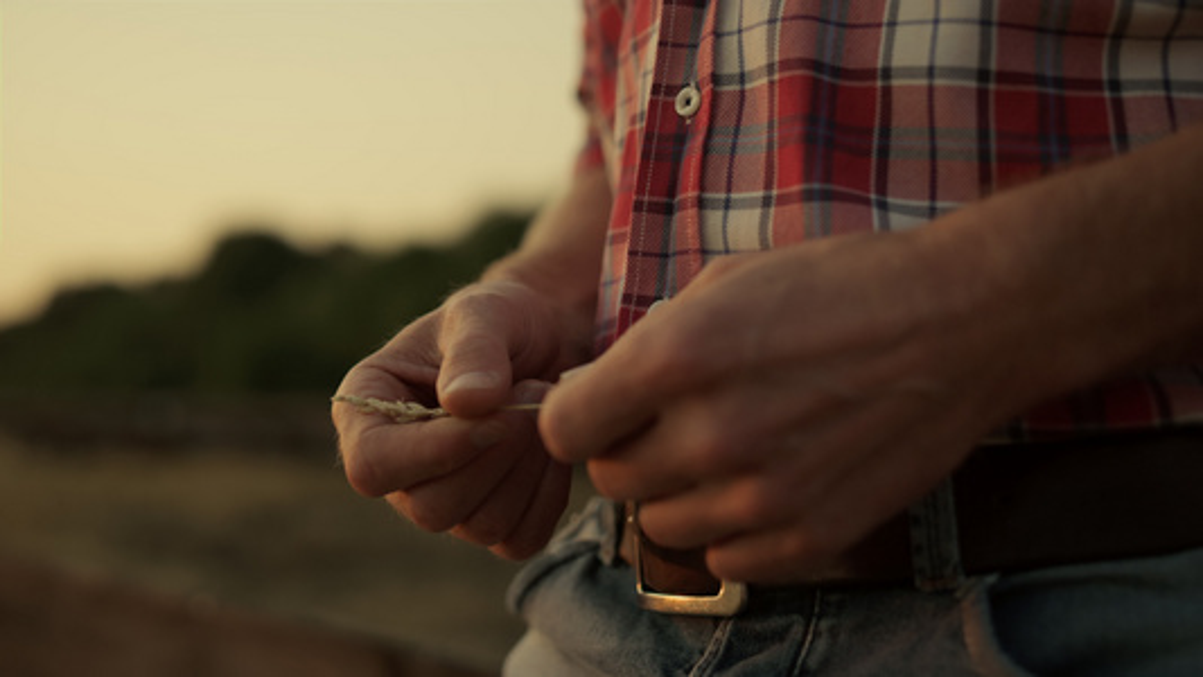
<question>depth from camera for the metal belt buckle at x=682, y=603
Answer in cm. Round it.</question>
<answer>roughly 60 centimeters</answer>
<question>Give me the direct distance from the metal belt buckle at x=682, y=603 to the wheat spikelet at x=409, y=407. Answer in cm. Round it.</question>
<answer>roughly 14 centimeters</answer>
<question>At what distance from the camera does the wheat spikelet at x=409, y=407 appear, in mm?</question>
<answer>roughly 622 millimeters</answer>
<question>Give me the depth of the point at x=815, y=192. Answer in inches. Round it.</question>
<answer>roughly 23 inches</answer>
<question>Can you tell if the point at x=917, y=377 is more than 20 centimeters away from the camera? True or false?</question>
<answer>true</answer>
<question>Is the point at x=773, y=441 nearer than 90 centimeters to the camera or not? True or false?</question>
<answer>true</answer>
